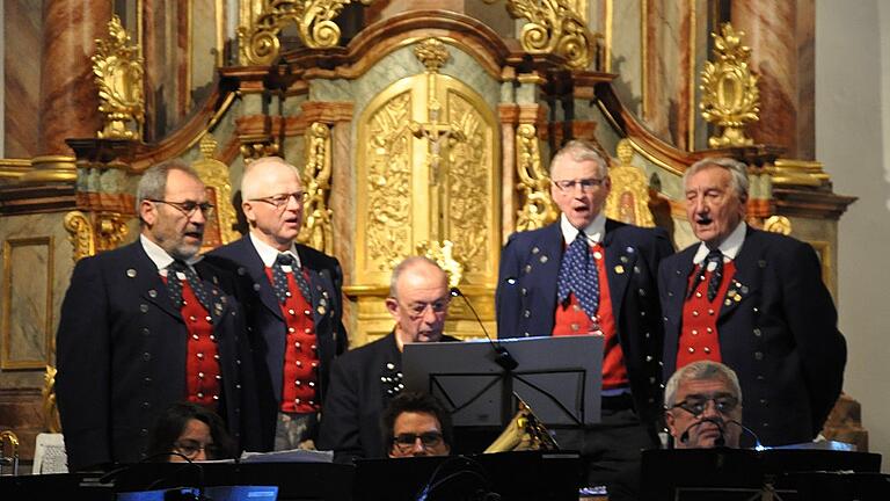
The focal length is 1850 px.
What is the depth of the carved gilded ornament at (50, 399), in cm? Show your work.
Opposite edges: (47, 366), (53, 432)
Physical span ≈ 36.8 cm
Span in pixels = √((53 − 47)² + (432 − 366)²) = 66 px
Depth = focal length × physical span / span in pixels = 1850 × 36.8 / 66 = 1031.5 cm
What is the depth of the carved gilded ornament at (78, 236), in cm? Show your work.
Opposite edges: (74, 210), (86, 257)
Physical span ≈ 26.9 cm
Span in pixels = √((86 − 74)² + (257 − 210)²) = 49 px
Depth = focal length × physical span / span in pixels = 1850 × 26.9 / 49 = 1015.6 cm
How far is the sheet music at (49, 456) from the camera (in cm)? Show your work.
Opposite edges: (49, 433), (49, 474)
Physical span ≈ 20.2 cm
Span in pixels = 474 − 433 = 41 px
Depth = focal length × physical span / span in pixels = 1850 × 20.2 / 41 = 911.5 cm
